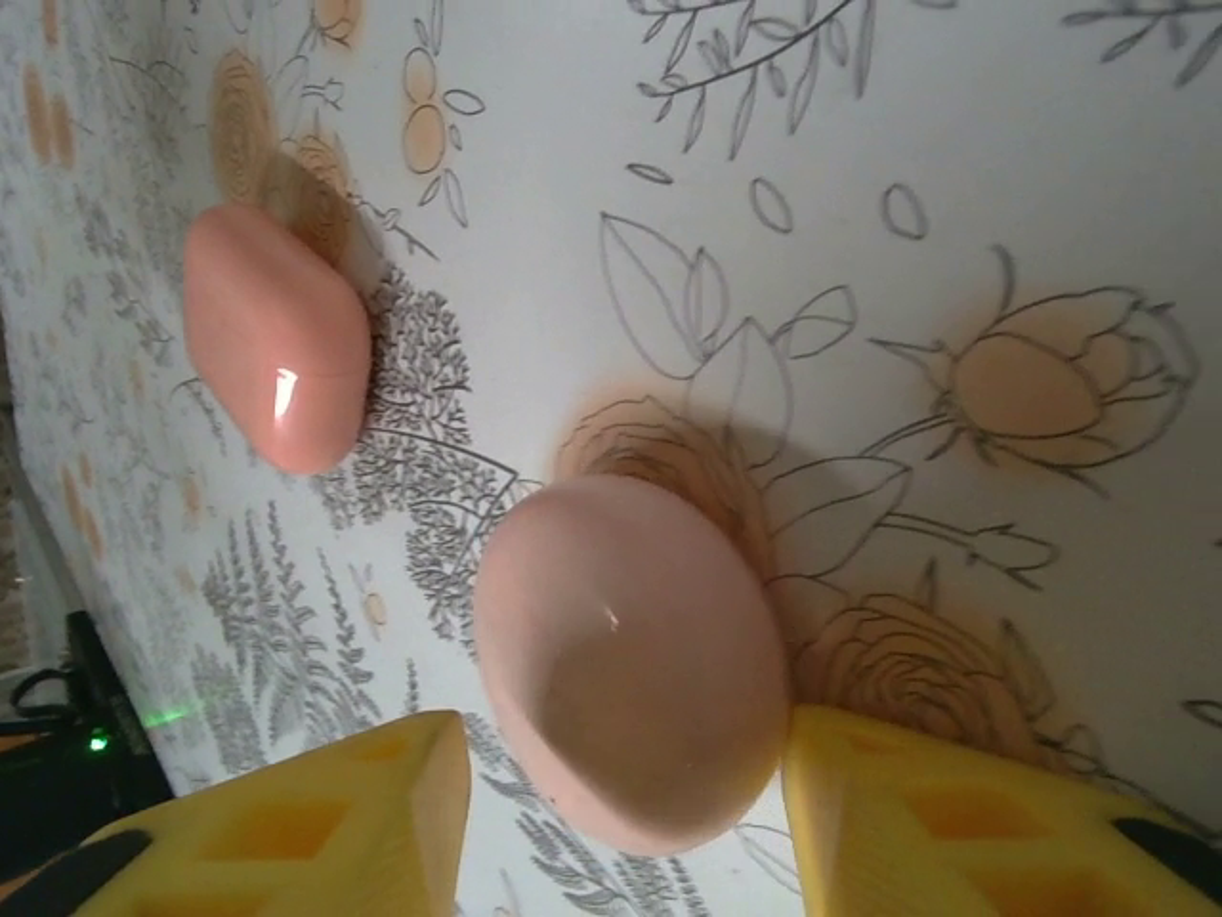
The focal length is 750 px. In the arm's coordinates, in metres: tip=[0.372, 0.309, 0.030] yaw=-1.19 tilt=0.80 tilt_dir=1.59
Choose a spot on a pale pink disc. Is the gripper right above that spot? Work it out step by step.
Pale pink disc: at (631, 660)
Where the gripper would land: (626, 742)
Error right in the image ~ 0.005 m
Error up in the image ~ 0.014 m
Image right, in the arm's axes = (cos(yaw), sin(yaw)) = (cos(-1.19), sin(-1.19)) = (0.372, -0.928)
Image up, in the arm's axes = (-sin(yaw), cos(yaw)) = (0.928, 0.372)
Move = error right * image right + error up * image up = 0.005 * (0.372, -0.928) + 0.014 * (0.928, 0.372) = (0.015, 0.001) m
Goal = tip + move = (0.372, 0.309) + (0.015, 0.001) = (0.387, 0.310) m
Length of the move = sqrt(0.015**2 + 0.001**2) = 0.015 m
Lined up (within 0.02 m)? 0.015 < 0.02, so yes
